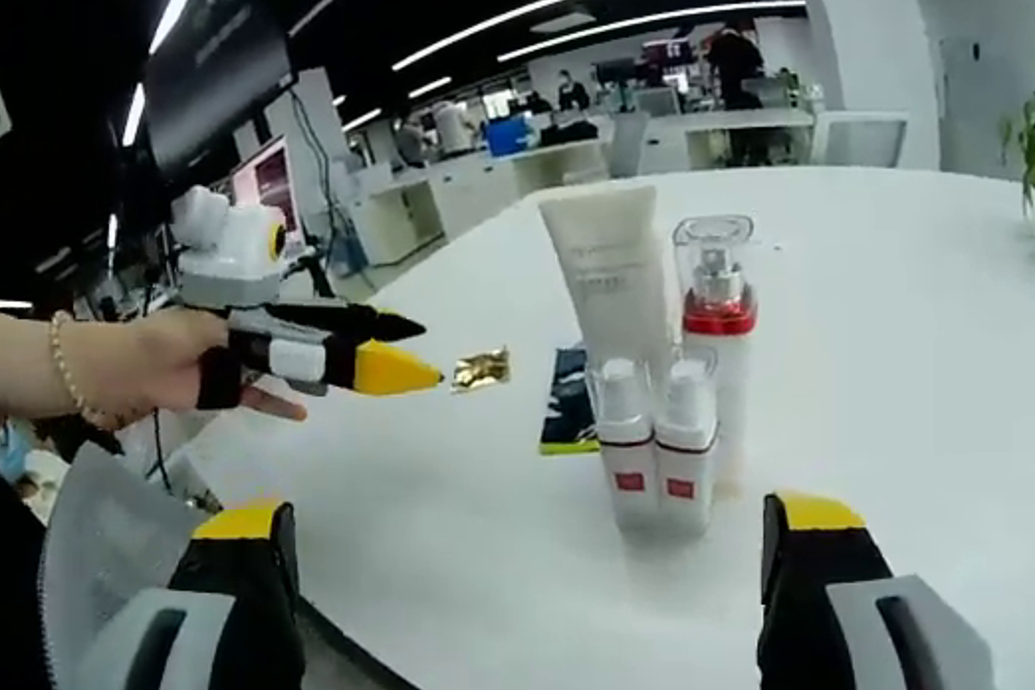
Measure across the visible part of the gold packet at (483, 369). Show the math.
Physical size: about 6.1 cm
Edge pixels: (455, 377), (509, 363)
Apparent size = sqrt((509 - 455)^2 + (377 - 363)^2) = 56 px
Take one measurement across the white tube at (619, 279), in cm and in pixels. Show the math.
Physical size: about 5.1 cm
Edge pixels: (567, 286), (663, 275)
Apparent size = sqrt((663 - 567)^2 + (286 - 275)^2) = 97 px
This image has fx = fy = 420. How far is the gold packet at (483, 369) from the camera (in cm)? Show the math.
Distance = focal length * physical size / apparent size = 420 * 6.1 / 56 = 45.8 cm
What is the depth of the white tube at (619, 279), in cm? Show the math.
Distance = focal length * physical size / apparent size = 420 * 5.1 / 97 = 22.1 cm
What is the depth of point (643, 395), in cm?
18.9
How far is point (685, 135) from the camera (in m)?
2.138
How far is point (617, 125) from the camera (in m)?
2.214
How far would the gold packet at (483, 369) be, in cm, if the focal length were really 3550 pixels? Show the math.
Distance = focal length * physical size / apparent size = 3550 * 6.1 / 56 = 386.7 cm
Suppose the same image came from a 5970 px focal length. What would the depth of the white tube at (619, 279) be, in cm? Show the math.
Distance = focal length * physical size / apparent size = 5970 * 5.1 / 97 = 313.9 cm
